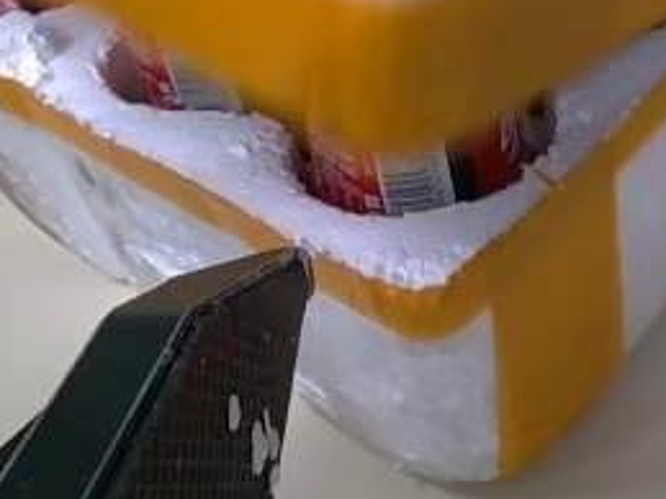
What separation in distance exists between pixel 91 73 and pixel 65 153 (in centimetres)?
2.5

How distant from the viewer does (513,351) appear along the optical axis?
0.238m

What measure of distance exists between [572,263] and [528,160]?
0.029m

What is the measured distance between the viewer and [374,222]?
0.224 metres

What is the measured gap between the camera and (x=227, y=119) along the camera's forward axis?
0.262 meters

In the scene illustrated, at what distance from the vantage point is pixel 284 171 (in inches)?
9.64

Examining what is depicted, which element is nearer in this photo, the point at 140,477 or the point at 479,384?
the point at 140,477

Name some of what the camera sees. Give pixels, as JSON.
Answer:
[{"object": "bottles", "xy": [402, 168]}]

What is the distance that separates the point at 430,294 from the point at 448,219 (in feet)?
0.064

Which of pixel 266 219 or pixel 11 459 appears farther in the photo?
pixel 266 219

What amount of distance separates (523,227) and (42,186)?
182 mm

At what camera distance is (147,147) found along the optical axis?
0.260 meters

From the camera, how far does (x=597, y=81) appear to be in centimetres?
23.8

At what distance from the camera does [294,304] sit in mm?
99

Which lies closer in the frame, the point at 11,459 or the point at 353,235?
the point at 11,459

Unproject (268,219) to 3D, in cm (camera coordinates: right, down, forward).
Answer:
(-1.3, -0.7, 23.2)

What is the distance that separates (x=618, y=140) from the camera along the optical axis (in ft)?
0.761

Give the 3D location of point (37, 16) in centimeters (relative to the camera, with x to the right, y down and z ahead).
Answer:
(-8.6, -6.9, 31.8)
